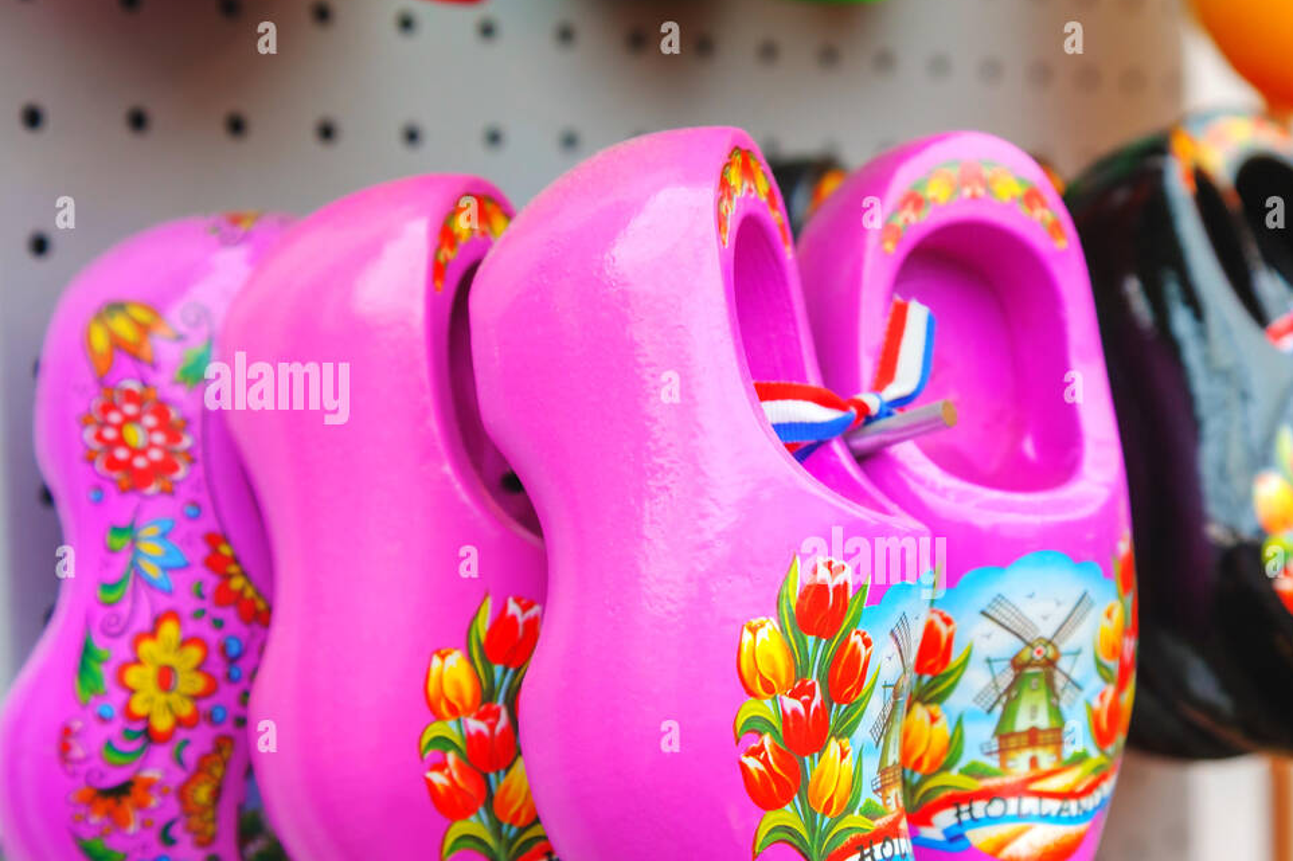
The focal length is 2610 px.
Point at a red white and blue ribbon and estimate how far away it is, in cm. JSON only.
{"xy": [874, 404], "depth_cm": 42.3}
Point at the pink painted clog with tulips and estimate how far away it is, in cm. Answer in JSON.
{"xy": [703, 580], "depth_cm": 38.6}
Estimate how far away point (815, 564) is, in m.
0.394
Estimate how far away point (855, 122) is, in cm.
58.2
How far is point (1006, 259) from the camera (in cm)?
46.9
